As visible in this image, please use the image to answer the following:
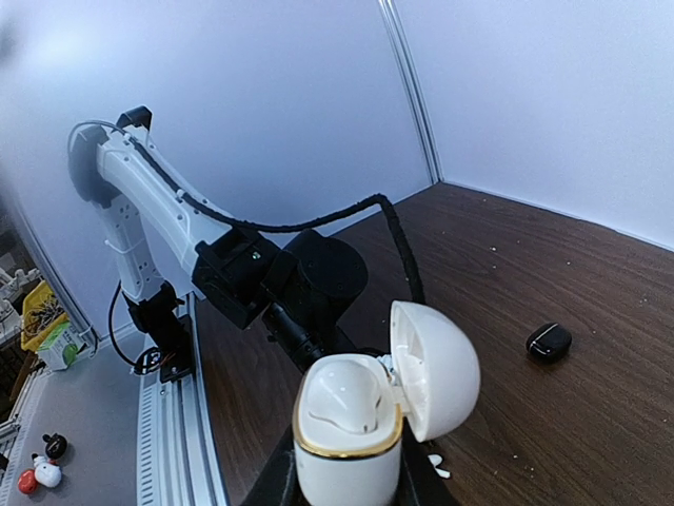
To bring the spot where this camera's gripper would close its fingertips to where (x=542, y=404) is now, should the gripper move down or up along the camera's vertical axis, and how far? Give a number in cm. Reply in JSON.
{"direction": "down", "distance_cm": 10.4}

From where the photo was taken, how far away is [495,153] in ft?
2.425

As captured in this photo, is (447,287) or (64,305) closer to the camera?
(447,287)

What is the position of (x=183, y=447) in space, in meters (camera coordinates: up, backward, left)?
(-0.261, -0.394, 0.210)

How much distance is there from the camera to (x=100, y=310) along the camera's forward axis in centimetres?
71.6

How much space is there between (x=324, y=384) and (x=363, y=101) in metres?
0.877

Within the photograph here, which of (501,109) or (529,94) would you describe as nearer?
(529,94)

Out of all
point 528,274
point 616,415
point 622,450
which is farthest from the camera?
point 528,274

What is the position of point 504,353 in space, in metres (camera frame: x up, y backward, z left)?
(-0.123, -0.386, -0.195)

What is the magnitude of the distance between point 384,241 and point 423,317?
641 mm

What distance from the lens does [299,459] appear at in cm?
6.4

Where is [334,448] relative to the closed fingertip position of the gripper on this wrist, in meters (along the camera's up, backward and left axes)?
(0.017, 0.032, 0.003)

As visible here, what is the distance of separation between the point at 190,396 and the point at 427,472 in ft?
1.697

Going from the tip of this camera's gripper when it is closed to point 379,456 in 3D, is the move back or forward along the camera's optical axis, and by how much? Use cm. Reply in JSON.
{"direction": "back", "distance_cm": 3.2}

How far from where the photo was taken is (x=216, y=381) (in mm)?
503

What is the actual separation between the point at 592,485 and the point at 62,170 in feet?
3.235

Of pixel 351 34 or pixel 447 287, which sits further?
pixel 351 34

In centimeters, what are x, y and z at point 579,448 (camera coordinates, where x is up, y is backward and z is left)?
(-18.5, -24.7, -22.2)

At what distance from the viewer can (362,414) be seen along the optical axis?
0.066 metres

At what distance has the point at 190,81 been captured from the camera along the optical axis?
2.183 feet

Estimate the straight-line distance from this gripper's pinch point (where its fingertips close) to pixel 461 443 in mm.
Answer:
280

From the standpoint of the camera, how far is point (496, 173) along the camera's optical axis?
76.4 centimetres

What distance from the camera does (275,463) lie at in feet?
0.233

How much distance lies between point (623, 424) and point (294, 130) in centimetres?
81.1

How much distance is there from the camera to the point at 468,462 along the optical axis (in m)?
0.286

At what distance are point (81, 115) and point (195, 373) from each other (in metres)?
0.583

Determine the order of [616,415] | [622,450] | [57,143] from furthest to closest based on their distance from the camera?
[57,143], [616,415], [622,450]
